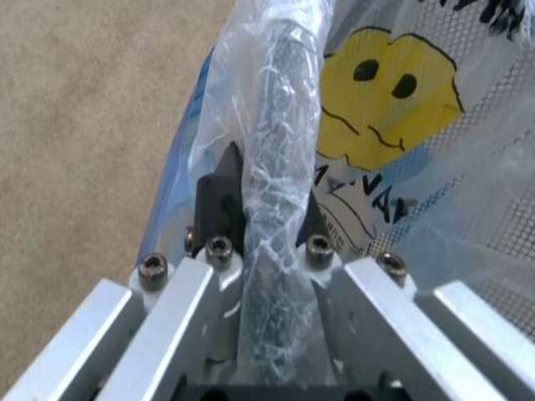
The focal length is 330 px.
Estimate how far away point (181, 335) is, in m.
0.07
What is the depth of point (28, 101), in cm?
53.0
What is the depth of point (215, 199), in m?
0.11
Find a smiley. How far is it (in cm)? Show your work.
Position in the image: (390, 95)
Endpoints: (388, 162), (393, 41)
Span in the image = sqrt((393 - 388)^2 + (162 - 41)^2) = 121 px
Actual span ≈ 7.0 cm
Distance from the camera = focal length * actual span / span in the image = 330 * 7.0 / 121 = 19.1 cm
